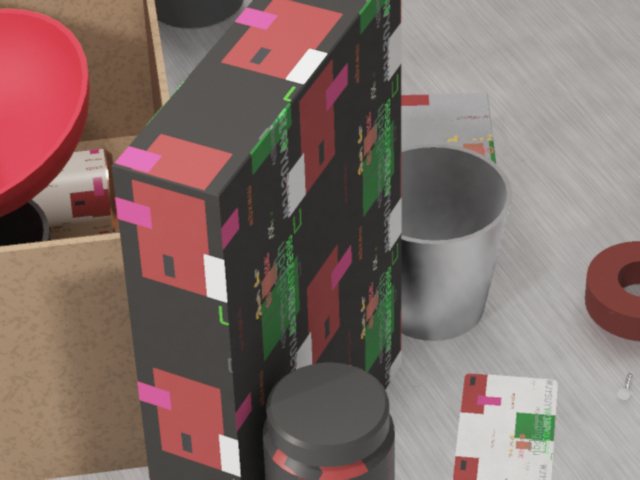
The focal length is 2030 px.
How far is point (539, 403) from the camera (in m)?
1.161
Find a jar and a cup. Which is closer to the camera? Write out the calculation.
Jar: at (329, 426), depth ≈ 95.4 cm
Cup: at (447, 211), depth ≈ 122.1 cm
Compare the depths: 95.4 < 122.1
Answer: jar
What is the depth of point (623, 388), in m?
1.159
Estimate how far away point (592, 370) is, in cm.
118.1
